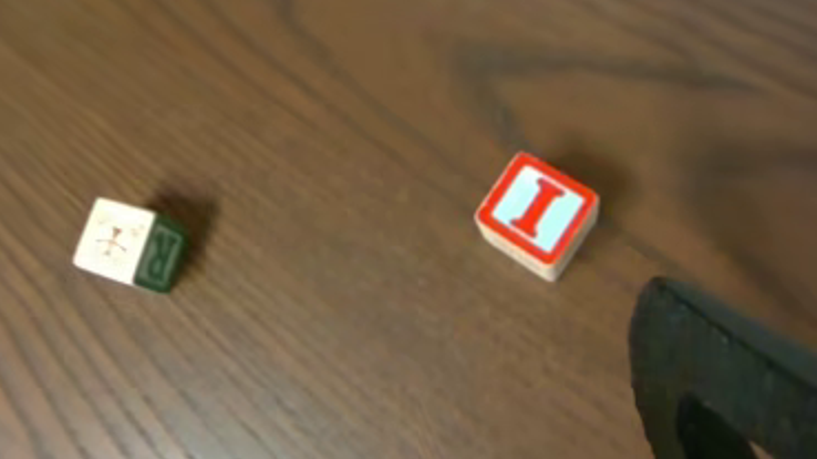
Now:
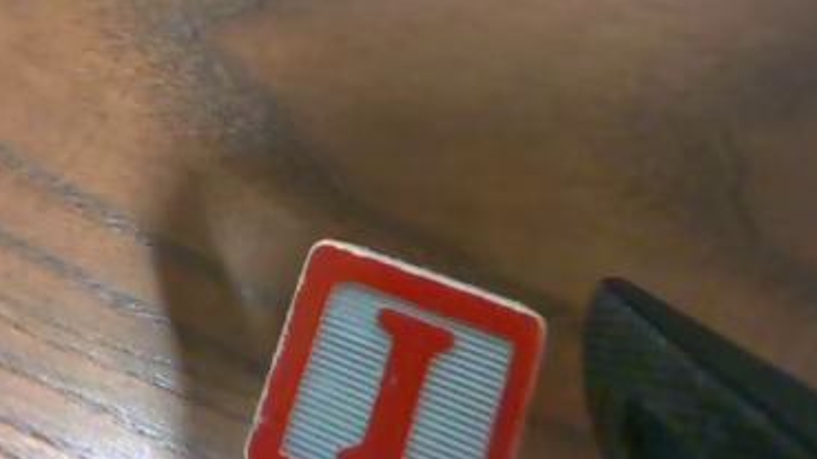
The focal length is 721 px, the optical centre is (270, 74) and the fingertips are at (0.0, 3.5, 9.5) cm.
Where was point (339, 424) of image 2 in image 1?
[514, 210]
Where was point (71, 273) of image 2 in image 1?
[399, 160]
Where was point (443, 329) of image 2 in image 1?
[561, 189]
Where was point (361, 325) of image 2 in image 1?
[530, 181]
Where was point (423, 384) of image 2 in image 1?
[549, 204]
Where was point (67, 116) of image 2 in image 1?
[412, 96]
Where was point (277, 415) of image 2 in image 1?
[492, 203]
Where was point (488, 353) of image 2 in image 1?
[574, 200]
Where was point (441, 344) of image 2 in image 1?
[559, 193]
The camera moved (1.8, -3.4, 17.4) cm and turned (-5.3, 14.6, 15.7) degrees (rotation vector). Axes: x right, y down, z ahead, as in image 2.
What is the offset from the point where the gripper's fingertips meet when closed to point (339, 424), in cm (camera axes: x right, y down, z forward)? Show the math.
Match in image 1: (514, 210)
Lens distortion: small
Corrected for the turn = (514, 210) rotated by (5.3, -14.6, -15.7) degrees = (339, 95)
Disparity in y = 95 - 424 = -329 px
Pixels from centre = 95 - 74 = 21 px
Depth = (focal length * move down - pixels from centre * move ahead) / disparity = (721 * (-3.4) - 21 * 17.4) / (-329) = (-2451.4 - 365.4) / (-329) = -2816.8 / (-329) = 8.6 cm
Right of the camera = (x - centre x) * depth / focal length = (339 - 270) * 8.6 / 721 = 0.8 cm
Down from the camera = (y - centre y) * depth / focal length = (424 - 74) * 8.6 / 721 = 4.2 cm
Offset = (right, down, depth) - fingertips = (0.8, 4.2, 8.6) - (0.0, 3.5, 9.5) = (0.8, 0.7, -0.9) cm
Would the fingertips close on that exact spot? yes
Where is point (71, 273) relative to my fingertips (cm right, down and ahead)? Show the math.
Match in image 1: (399, 160)
Lens distortion: small
Corrected for the turn = (399, 160) rotated by (5.3, -14.6, -15.7) degrees = (225, 80)
Disparity in y = 80 - 273 = -193 px
Pixels from centre = 80 - 74 = 6 px
Depth = (focal length * move down - pixels from centre * move ahead) / disparity = (721 * (-3.4) - 6 * 17.4) / (-193) = (-2451.4 - 104.4) / (-193) = -2555.8 / (-193) = 13.2 cm
Right of the camera = (x - centre x) * depth / focal length = (71 - 270) * 13.2 / 721 = -3.6 cm
Down from the camera = (y - centre y) * depth / focal length = (273 - 74) * 13.2 / 721 = 3.6 cm
Offset = (right, down, depth) - fingertips = (-3.6, 3.6, 13.2) - (0.0, 3.5, 9.5) = (-3.6, 0.1, 3.7) cm
Would the fingertips close on that exact spot? no
